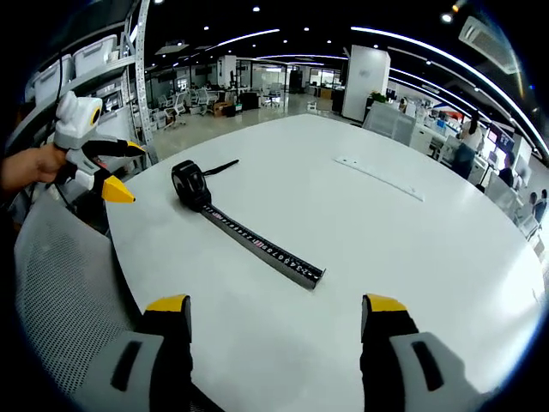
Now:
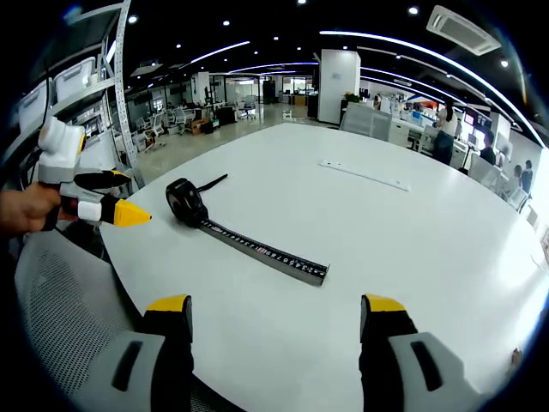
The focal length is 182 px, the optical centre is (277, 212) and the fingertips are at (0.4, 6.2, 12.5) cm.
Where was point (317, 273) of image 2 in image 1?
[311, 276]
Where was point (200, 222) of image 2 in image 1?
[202, 207]
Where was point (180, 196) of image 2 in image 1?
[184, 178]
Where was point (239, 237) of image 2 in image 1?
[238, 226]
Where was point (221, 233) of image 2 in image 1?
[221, 220]
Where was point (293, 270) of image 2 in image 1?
[288, 270]
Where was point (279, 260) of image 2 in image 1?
[274, 256]
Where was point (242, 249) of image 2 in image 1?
[239, 240]
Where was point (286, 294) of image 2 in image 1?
[282, 295]
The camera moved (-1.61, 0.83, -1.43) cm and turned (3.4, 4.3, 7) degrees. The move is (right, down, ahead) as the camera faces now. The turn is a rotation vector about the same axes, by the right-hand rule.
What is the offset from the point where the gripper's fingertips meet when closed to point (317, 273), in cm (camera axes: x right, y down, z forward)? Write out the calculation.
In image 1: (311, 276)
Lens distortion: small
Without the rotation = (311, 276) rotated by (-3.4, -4.3, -7) degrees = (306, 284)
Shift in x = 306 - 317 = -11 px
Pixels from centre = 306 - 277 = 29 px
Depth = (focal length · move right - pixels from centre · move ahead) / shift = (182 · (-1.61) - 29 · (-1.43)) / (-11) = (-293.02 - (-41.47)) / (-11) = -251.55 / (-11) = 22.9 cm
Right of the camera ≈ 5.4 cm
Down from the camera ≈ 8.1 cm
Offset = (right, down, depth) - fingertips = (5.4, 8.1, 22.9) - (0.4, 6.2, 12.5) = (5.0, 1.9, 10.4) cm
Would closing now pinch that exact spot? no
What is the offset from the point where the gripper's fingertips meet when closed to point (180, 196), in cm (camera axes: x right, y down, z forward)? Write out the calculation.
In image 1: (184, 178)
Lens distortion: large, but it mostly cancels out here
Without the rotation = (184, 178) rotated by (-3.4, -4.3, -7) degrees = (164, 201)
Shift in x = 164 - 180 = -16 px
Pixels from centre = 164 - 277 = -113 px
Depth = (focal length · move right - pixels from centre · move ahead) / shift = (182 · (-1.61) - (-113) · (-1.43)) / (-16) = (-293.02 - 161.59) / (-16) = -454.61 / (-16) = 28.4 cm
Right of the camera ≈ -16.9 cm
Down from the camera ≈ -2.9 cm
Offset = (right, down, depth) - fingertips = (-16.9, -2.9, 28.4) - (0.4, 6.2, 12.5) = (-17.3, -9.1, 15.9) cm
Would closing now pinch that exact spot? no
